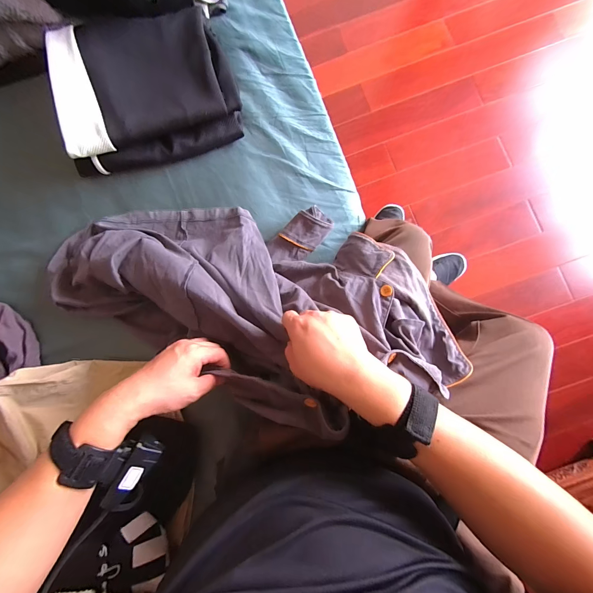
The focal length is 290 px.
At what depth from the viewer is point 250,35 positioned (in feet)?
1.776

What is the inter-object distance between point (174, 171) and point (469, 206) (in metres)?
0.919

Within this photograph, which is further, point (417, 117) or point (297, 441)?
point (417, 117)

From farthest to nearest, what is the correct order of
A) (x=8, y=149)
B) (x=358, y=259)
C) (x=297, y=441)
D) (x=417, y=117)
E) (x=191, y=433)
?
(x=417, y=117)
(x=8, y=149)
(x=191, y=433)
(x=358, y=259)
(x=297, y=441)

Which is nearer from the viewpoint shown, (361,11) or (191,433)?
(191,433)

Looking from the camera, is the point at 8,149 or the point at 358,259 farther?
the point at 8,149

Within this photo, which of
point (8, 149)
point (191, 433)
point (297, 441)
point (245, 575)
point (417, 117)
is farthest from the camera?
point (417, 117)

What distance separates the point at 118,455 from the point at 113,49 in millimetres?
584

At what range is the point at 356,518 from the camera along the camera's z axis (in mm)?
233

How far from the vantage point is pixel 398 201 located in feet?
3.227

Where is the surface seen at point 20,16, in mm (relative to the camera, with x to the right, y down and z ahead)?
(-419, -426, 434)

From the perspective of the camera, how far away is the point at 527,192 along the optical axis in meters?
0.975

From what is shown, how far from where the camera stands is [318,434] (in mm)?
321

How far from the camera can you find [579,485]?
0.753m

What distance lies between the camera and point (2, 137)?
53.7 centimetres

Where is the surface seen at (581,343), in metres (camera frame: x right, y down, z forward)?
(0.894, 0.147, 0.895)

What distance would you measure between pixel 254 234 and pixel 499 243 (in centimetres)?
87.0

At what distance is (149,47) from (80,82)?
0.387ft

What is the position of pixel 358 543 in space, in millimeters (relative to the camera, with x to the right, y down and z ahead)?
(47, 187, 216)

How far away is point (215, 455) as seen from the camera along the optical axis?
0.464 meters

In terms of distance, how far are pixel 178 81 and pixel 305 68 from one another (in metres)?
0.247

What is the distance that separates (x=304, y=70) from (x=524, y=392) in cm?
67.3

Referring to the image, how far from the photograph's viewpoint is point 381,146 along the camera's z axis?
1000 millimetres
